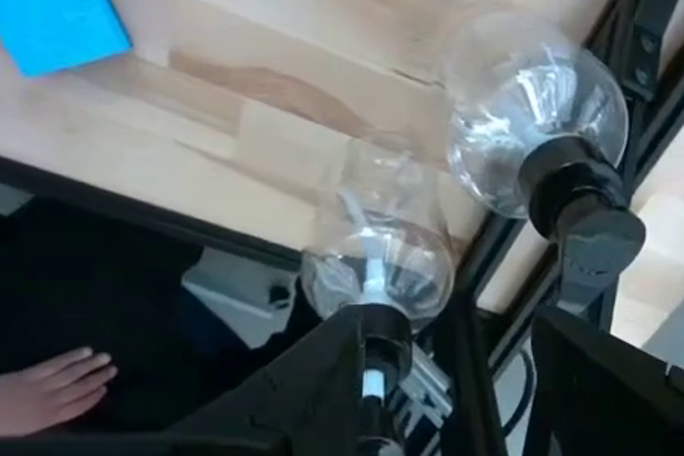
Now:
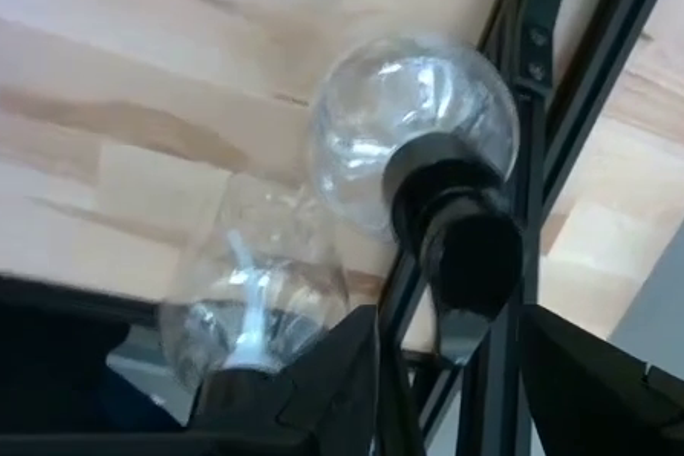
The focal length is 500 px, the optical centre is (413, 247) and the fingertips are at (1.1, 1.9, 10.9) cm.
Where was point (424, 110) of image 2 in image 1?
[556, 115]
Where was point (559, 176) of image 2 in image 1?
[644, 168]
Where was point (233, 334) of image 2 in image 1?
[361, 278]
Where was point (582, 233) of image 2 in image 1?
[656, 222]
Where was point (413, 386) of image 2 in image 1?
[483, 337]
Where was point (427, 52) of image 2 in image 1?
[556, 62]
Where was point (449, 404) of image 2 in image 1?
[519, 347]
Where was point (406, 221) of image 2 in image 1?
[539, 208]
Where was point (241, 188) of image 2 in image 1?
[358, 152]
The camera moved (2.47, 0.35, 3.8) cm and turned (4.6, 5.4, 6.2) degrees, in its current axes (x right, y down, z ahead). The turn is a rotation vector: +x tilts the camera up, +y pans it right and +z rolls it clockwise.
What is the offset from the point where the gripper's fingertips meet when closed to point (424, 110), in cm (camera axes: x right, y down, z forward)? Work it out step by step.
Match in image 1: (556, 115)
Lens distortion: small
Corrected for the turn = (556, 115) rotated by (-4.6, -5.4, -6.2) degrees = (492, 148)
Shift in x = 492 − 424 = 68 px
Pixels from centre = 492 − 413 = 79 px
Depth = (focal length × move right − pixels from centre × move ahead) / shift = (500 × 2.47 − 79 × 3.8) / 68 = (1235 − 300.2) / 68 = 934.8 / 68 = 13.7 cm
Right of the camera = (x − centre x) × depth / focal length = (424 − 413) × 13.7 / 500 = 0.3 cm
Down from the camera = (y − centre y) × depth / focal length = (110 − 247) × 13.7 / 500 = -3.8 cm
Offset = (right, down, depth) − fingertips = (0.3, -3.8, 13.7) − (1.1, 1.9, 10.9) = (-0.8, -5.7, 2.8) cm
Would closing now pinch that exact spot? no
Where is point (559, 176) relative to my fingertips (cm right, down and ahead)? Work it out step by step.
Match in image 1: (644, 168)
Lens distortion: small
Corrected for the turn = (644, 168) rotated by (-4.6, -5.4, -6.2) degrees = (580, 190)
Shift in x = 580 − 559 = 21 px
Pixels from centre = 580 − 413 = 167 px
Depth = (focal length × move right − pixels from centre × move ahead) / shift = (500 × 2.47 − 167 × 3.8) / 21 = (1235 − 634.6) / 21 = 600.4 / 21 = 28.6 cm
Right of the camera = (x − centre x) × depth / focal length = (559 − 413) × 28.6 / 500 = 8.4 cm
Down from the camera = (y − centre y) × depth / focal length = (176 − 247) × 28.6 / 500 = -4.1 cm
Offset = (right, down, depth) − fingertips = (8.4, -4.1, 28.6) − (1.1, 1.9, 10.9) = (7.3, -6.0, 17.7) cm
Would closing now pinch that exact spot? no
